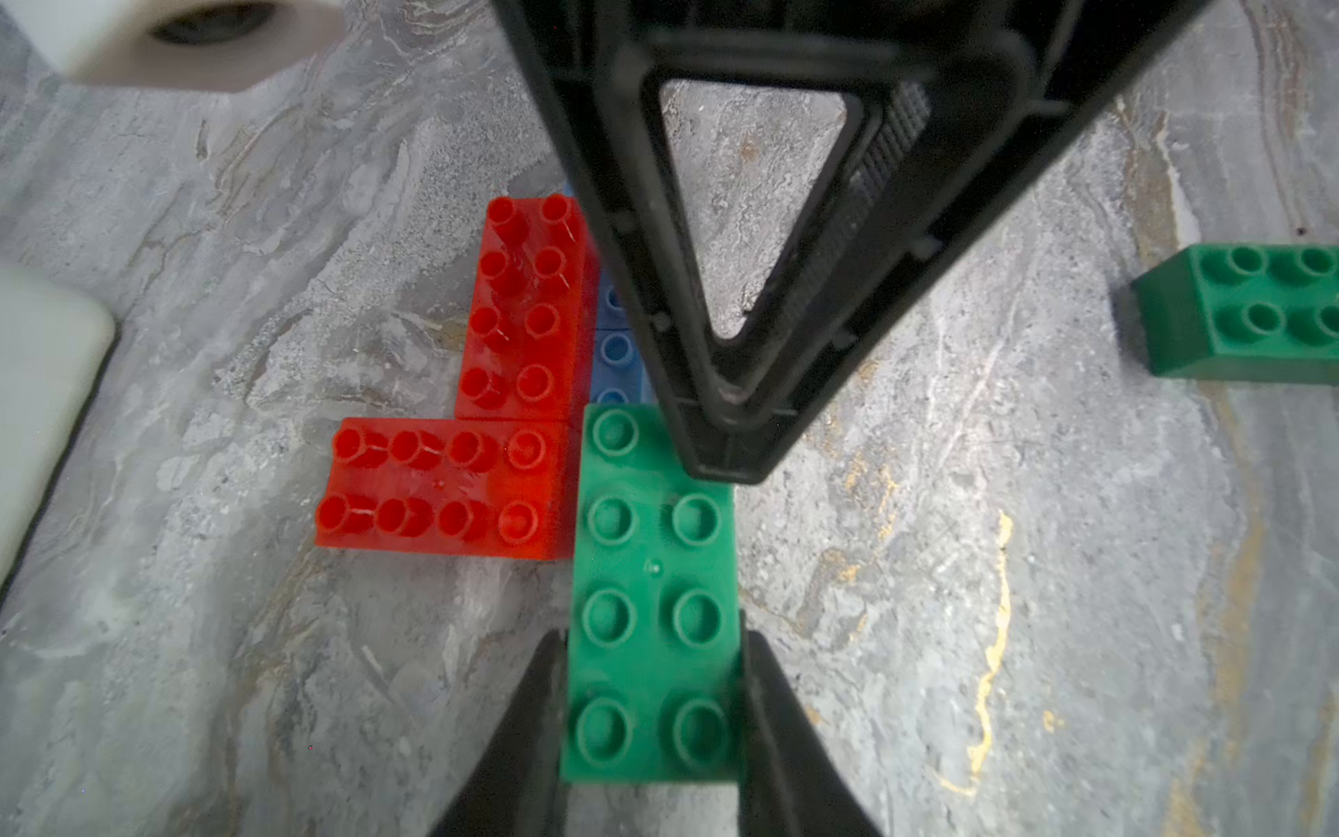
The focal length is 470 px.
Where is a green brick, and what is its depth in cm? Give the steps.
Position in the image: (653, 640)
Endpoints: (573, 592), (736, 596)
Apparent span = sqrt((736 - 573)^2 + (596 - 592)^2) = 163 px
True span ≈ 3.1 cm
Depth = focal length * true span / apparent span = 470 * 3.1 / 163 = 8.9 cm
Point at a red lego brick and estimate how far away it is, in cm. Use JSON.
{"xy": [439, 486], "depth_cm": 12.2}
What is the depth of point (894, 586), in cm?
13.4
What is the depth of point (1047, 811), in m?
0.12
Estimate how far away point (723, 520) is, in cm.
9.4
